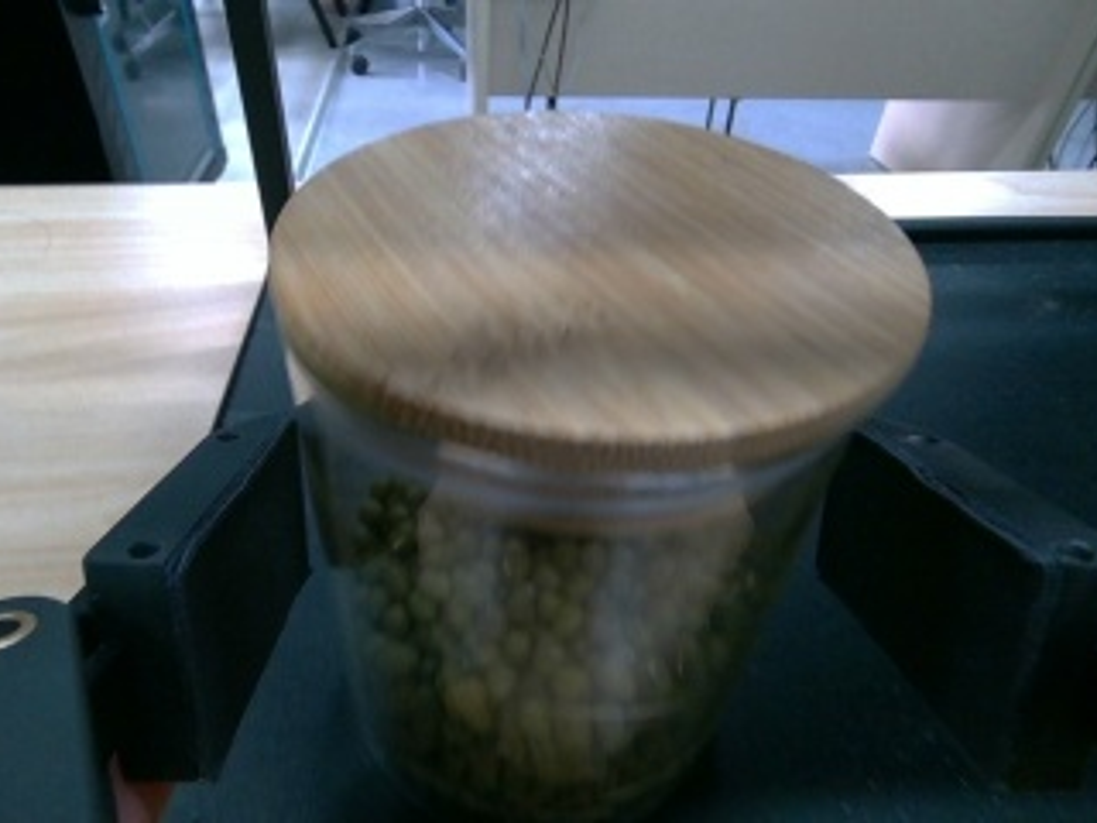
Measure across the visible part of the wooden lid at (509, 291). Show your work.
True size ~ 5.5 cm
Edge pixels: (275, 291), (927, 291)
Size in pixels = 927 - 275 = 652 px
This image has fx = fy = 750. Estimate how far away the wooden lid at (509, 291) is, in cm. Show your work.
Distance from the camera = focal length * true size / size in pixels = 750 * 5.5 / 652 = 6.3 cm
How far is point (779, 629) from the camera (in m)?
0.138
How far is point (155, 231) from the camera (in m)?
0.282
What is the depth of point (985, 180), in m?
0.328
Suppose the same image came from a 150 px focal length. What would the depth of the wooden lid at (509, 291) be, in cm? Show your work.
Distance from the camera = focal length * true size / size in pixels = 150 * 5.5 / 652 = 1.3 cm
